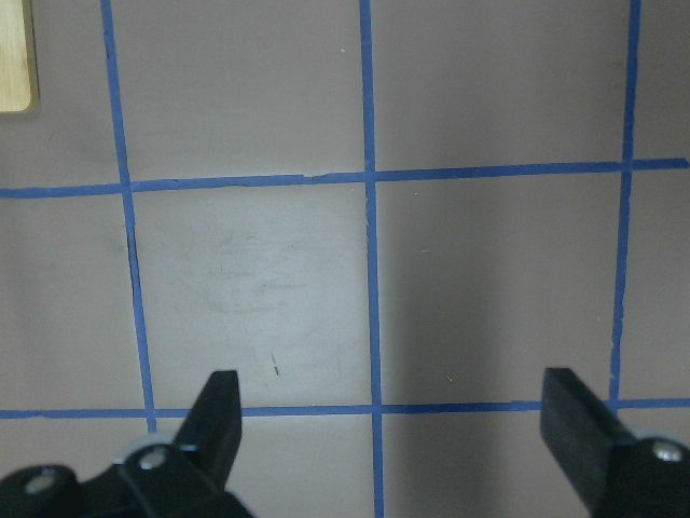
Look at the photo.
farther from camera (the point at column 167, row 451 vs the point at column 321, row 28)	point at column 321, row 28
camera range to the point at column 653, row 215 (cm)	47.4
lens-to-point at column 295, row 301 distance (cm)	50.2
camera depth of the point at column 579, row 351 (cm)	50.0
lens-to-point at column 536, row 325 distance (cm)	49.7
the point at column 63, row 107 depth (cm)	47.8
